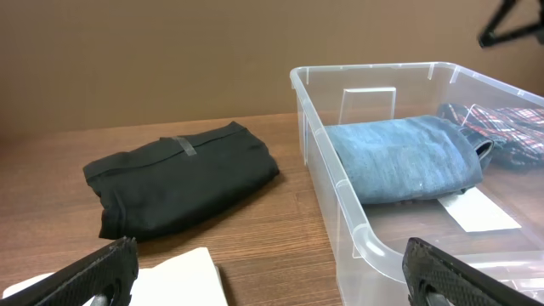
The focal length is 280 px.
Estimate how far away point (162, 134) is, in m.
0.562
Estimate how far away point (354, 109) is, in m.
0.480
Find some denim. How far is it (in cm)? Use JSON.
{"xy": [418, 157], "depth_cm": 34.5}
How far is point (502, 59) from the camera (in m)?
0.626
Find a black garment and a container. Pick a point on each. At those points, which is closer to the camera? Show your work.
Black garment: pixel (163, 186), depth ≈ 34.5 cm
Container: pixel (352, 93), depth ≈ 46.6 cm
Depths: 34.5 < 46.6
Closer to the camera: black garment
